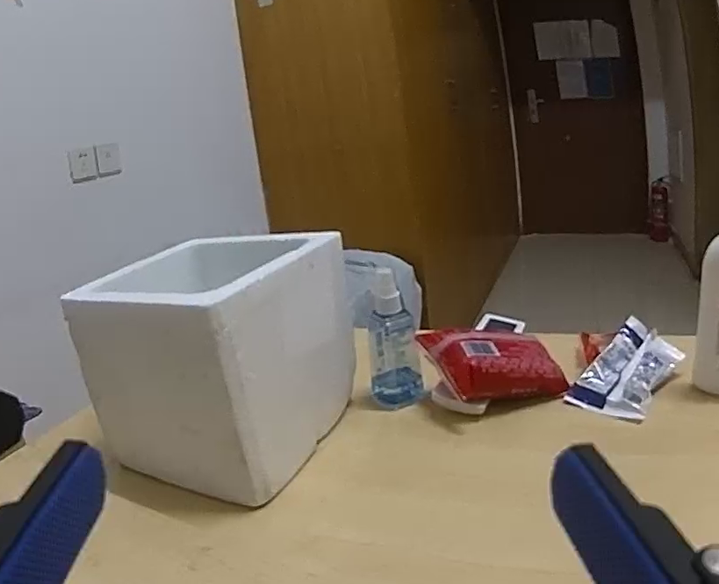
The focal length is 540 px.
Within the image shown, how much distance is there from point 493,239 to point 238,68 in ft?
5.91

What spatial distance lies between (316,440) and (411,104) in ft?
4.98

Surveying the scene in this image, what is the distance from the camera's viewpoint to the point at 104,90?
1.27m

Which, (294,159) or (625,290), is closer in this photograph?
(294,159)

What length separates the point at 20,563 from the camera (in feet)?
0.22

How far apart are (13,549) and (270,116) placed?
6.359 feet

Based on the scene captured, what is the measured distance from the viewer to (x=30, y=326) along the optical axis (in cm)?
109.8

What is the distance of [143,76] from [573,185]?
10.955 ft

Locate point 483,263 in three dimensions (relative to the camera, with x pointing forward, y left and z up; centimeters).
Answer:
(271.9, -63.7, 14.8)

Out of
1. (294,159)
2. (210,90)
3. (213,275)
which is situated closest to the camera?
(213,275)

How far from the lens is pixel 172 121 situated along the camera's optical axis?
1521 millimetres

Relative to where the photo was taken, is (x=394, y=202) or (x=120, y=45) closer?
(x=120, y=45)

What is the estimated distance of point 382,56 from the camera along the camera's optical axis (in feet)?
5.36

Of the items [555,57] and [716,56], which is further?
[555,57]

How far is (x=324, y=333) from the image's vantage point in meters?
0.44

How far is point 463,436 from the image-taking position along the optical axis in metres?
0.43

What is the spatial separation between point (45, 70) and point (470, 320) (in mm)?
2045

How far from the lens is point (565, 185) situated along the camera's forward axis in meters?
3.86

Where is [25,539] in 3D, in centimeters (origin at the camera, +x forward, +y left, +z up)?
(6.9, 5.5, -4.1)

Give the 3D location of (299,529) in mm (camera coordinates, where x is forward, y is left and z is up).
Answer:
(341, 39, -162)

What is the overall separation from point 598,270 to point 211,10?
8.433 feet

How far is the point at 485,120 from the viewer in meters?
2.92

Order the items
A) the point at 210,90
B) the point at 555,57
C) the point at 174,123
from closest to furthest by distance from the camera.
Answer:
1. the point at 174,123
2. the point at 210,90
3. the point at 555,57
